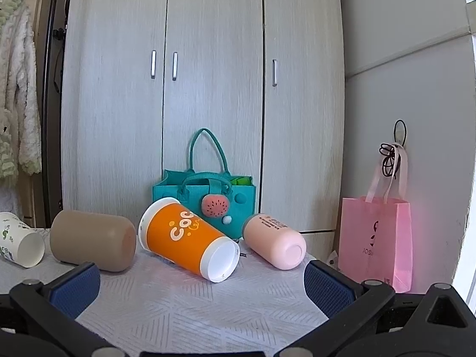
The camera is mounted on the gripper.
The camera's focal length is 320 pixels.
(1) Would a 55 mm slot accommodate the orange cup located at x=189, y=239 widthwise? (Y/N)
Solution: N.
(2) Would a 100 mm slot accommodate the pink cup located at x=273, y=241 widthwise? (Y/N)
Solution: Y.
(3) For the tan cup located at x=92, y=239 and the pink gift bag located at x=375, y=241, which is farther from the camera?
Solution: My answer is the pink gift bag.
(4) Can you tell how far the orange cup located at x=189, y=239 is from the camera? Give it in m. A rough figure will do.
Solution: Maybe 0.40 m.
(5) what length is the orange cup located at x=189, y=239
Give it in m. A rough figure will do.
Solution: Roughly 0.15 m at its longest.
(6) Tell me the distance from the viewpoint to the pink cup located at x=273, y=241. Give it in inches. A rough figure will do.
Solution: Somewhere near 17 in.
